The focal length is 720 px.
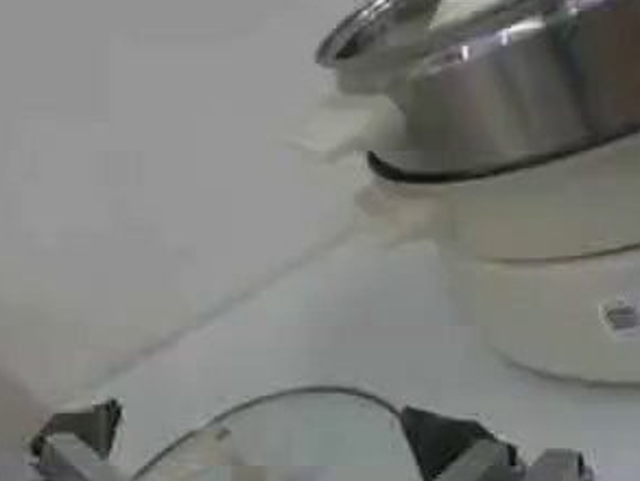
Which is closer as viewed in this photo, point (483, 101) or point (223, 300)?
point (483, 101)

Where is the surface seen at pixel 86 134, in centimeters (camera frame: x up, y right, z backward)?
(10.4, -23.0, -68.7)

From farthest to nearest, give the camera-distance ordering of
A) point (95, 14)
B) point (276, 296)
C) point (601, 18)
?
point (276, 296) → point (95, 14) → point (601, 18)

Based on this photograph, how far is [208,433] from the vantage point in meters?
0.566

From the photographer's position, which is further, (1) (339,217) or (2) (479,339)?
(1) (339,217)

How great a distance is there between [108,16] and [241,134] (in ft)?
0.554

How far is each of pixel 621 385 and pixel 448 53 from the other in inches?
8.20

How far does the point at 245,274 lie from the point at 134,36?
0.264m

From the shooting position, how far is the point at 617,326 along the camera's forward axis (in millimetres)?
371

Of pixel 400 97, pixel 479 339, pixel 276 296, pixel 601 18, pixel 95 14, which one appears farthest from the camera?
pixel 276 296

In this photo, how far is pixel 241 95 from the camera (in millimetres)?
702

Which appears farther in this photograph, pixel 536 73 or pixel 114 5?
pixel 114 5

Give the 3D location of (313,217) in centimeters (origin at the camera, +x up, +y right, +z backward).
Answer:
(2.4, -0.9, -75.0)

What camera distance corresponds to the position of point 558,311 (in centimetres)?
38.5

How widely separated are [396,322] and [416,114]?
259mm

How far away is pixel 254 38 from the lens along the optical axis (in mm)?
688

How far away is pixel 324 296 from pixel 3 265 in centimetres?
33.1

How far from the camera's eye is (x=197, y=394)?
24.95 inches

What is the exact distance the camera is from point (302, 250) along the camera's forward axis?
75.9cm

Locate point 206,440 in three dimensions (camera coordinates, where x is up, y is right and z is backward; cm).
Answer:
(-15.7, -9.0, -56.0)

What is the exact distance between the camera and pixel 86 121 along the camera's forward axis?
0.684 metres

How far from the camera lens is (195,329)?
760 millimetres

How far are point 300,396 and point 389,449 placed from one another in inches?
4.55
